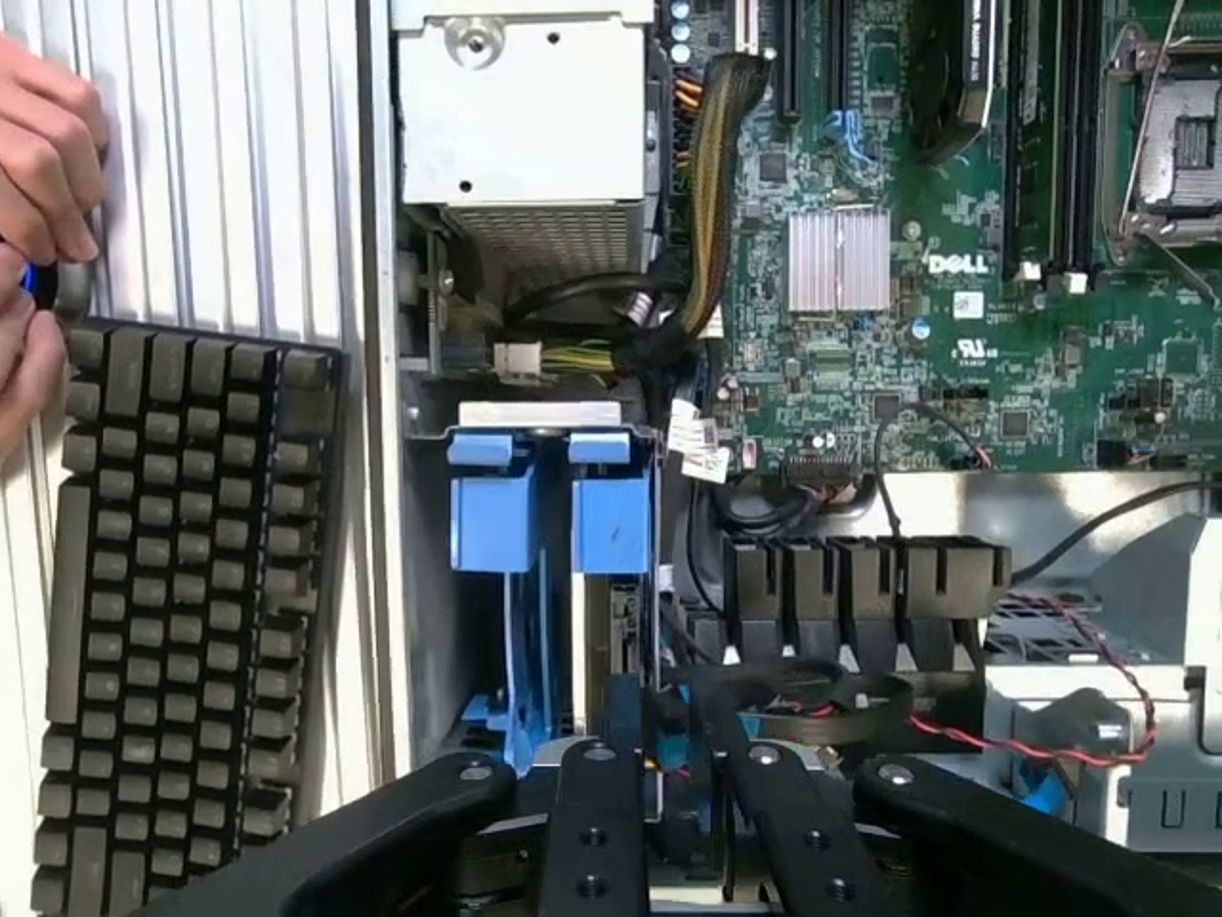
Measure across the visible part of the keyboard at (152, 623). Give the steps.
Real span: about 12.1 cm
Edge pixels: (51, 616), (312, 634)
Span in pixels = sqrt((312 - 51)^2 + (634 - 616)^2) = 262 px
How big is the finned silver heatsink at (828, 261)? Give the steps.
Real span: about 4.4 cm
Edge pixels: (787, 261), (890, 261)
Span in pixels = 890 - 787 = 103 px
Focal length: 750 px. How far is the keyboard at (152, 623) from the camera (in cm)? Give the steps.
Depth = focal length * real span / span in pixels = 750 * 12.1 / 262 = 34.6 cm
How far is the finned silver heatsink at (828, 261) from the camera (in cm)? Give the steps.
Depth = focal length * real span / span in pixels = 750 * 4.4 / 103 = 32.0 cm
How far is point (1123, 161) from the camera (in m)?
0.327
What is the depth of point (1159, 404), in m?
0.330
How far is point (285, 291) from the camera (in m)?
0.367
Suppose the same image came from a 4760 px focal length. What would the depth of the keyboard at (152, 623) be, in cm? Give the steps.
Depth = focal length * real span / span in pixels = 4760 * 12.1 / 262 = 219.8 cm
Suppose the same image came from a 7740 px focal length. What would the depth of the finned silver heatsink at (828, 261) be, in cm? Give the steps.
Depth = focal length * real span / span in pixels = 7740 * 4.4 / 103 = 330.6 cm
